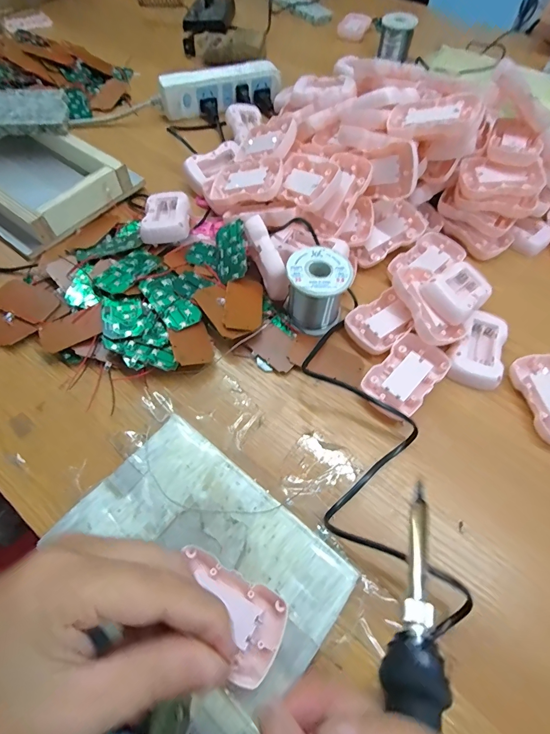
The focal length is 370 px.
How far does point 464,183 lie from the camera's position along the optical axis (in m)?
0.436

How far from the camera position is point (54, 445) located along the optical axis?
31.9 centimetres

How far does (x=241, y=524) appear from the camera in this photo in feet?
0.937

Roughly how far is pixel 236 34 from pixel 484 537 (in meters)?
0.848

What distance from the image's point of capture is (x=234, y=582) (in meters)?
0.255

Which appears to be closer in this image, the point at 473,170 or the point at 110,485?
the point at 110,485

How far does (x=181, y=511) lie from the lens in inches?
11.38

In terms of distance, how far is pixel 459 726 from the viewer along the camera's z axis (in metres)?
0.236

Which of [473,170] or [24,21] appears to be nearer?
[473,170]

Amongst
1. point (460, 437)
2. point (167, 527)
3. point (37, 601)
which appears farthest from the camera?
point (460, 437)

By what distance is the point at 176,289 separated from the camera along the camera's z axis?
0.383 m

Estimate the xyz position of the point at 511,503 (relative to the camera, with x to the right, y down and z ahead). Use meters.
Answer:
(0.195, 0.113, 0.301)

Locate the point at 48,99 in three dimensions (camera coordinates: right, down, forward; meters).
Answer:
(-0.309, -0.364, 0.513)

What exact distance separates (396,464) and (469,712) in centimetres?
16.7

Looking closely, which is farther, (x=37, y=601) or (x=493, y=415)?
(x=493, y=415)

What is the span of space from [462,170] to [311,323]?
0.264 metres

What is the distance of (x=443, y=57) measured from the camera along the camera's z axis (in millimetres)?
662

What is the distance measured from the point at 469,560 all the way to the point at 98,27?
1.114 metres

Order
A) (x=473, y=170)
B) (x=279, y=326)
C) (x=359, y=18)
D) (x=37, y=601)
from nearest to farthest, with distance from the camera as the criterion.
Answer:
(x=37, y=601), (x=279, y=326), (x=473, y=170), (x=359, y=18)

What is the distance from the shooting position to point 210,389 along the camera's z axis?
353 millimetres

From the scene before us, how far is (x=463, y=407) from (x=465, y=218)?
0.243m

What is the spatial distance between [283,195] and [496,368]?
0.292 meters

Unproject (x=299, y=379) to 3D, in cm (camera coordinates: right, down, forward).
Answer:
(2.4, 1.2, 36.0)
